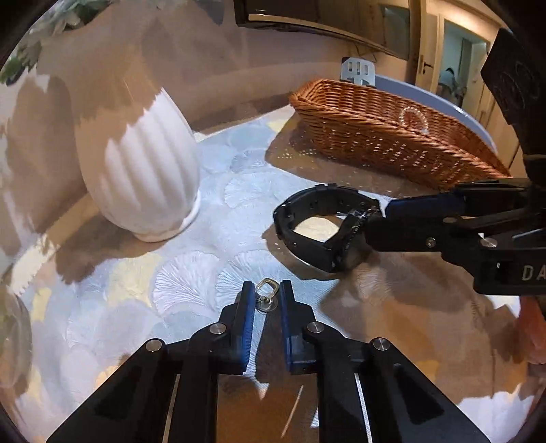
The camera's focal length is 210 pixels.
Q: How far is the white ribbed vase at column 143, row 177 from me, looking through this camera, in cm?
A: Close to 10 centimetres.
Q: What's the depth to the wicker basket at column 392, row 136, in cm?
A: The camera is 14 centimetres from the wicker basket at column 392, row 136.
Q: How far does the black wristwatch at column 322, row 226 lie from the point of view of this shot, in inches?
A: Approximately 6 inches.
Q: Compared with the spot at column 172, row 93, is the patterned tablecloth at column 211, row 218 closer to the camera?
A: Yes.
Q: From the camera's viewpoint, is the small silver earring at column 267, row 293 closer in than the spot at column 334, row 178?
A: Yes.
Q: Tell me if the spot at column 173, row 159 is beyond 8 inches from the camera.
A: No.
